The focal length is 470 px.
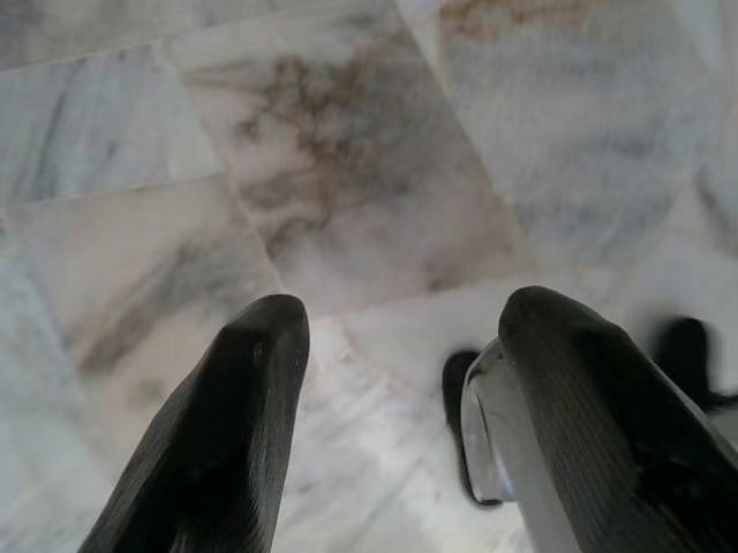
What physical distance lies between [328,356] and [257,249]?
0.581ft

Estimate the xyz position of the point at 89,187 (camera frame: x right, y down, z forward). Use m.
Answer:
(-0.415, -0.132, 0.679)

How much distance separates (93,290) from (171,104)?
0.953 ft

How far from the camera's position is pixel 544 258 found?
63.3 centimetres

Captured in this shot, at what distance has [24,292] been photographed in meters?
0.678

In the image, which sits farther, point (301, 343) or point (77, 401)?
point (77, 401)

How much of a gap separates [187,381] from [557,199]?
2.116 ft

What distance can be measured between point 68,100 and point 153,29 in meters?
0.166

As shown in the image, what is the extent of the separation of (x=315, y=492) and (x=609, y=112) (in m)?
0.653

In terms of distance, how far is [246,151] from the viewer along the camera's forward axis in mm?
665

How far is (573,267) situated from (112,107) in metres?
0.695

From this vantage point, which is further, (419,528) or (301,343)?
(419,528)

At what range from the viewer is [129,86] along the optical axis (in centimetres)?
68.4

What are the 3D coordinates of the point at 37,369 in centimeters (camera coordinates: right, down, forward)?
(-48.3, 13.1, 67.0)

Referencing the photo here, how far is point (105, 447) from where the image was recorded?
0.654 m

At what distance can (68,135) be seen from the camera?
2.256ft

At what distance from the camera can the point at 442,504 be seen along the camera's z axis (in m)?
0.622

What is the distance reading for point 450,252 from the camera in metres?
0.639

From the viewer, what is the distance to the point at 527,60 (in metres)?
0.653

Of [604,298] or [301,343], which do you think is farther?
[604,298]

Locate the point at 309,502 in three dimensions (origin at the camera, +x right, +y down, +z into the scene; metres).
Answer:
(-0.087, 0.303, 0.631)
